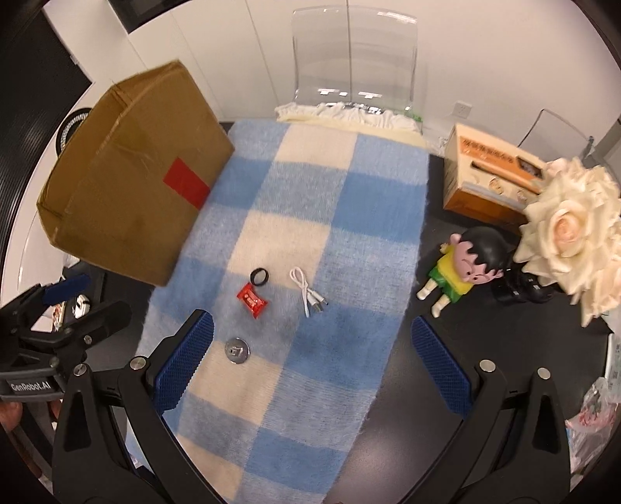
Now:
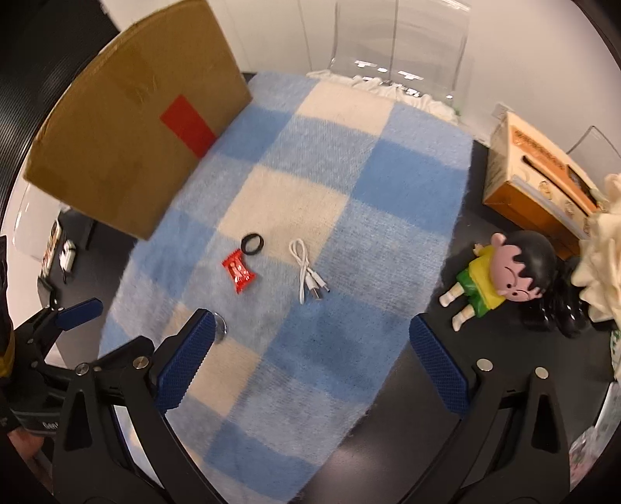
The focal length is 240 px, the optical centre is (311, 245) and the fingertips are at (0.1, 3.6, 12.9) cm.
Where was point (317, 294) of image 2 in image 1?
[319, 308]
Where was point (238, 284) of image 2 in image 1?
[254, 311]
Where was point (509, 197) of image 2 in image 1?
[463, 200]
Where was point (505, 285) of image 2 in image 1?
[466, 274]
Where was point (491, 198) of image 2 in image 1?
[449, 203]
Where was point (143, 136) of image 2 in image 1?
[151, 198]
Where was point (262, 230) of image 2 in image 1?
[264, 264]
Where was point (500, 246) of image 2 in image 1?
[457, 244]
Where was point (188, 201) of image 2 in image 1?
[197, 248]
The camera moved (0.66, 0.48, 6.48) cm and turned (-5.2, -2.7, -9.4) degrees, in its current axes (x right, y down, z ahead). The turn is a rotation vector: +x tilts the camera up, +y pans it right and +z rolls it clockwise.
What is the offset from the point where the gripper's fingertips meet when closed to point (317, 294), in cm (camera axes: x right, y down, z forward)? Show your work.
Match in image 1: (319, 308)
Lens distortion: small
Corrected for the turn = (319, 308) rotated by (5.2, 2.7, 9.4) degrees = (322, 287)
Shift in y = 287 - 294 = -7 px, too small to triangulate
Depth by eye ≈ 24.2 cm
Right of the camera ≈ 0.7 cm
Down from the camera ≈ 5.1 cm
From the fingertips = (right, down, depth) - fingertips = (0.7, 5.1, 24.2) - (0.1, 3.6, 12.9) = (0.6, 1.5, 11.3) cm
If I closed now, would that point be between the fingertips? no
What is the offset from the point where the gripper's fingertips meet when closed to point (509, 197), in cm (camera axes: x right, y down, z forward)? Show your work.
Match in image 1: (463, 200)
Lens distortion: too large to triangulate
Depth by eye ≈ 21.0 cm
Right of the camera ≈ 23.7 cm
Down from the camera ≈ -5.7 cm
From the fingertips = (right, down, depth) - fingertips = (23.7, -5.7, 21.0) - (0.1, 3.6, 12.9) = (23.6, -9.3, 8.1) cm
If I closed now, would that point be between the fingertips? no
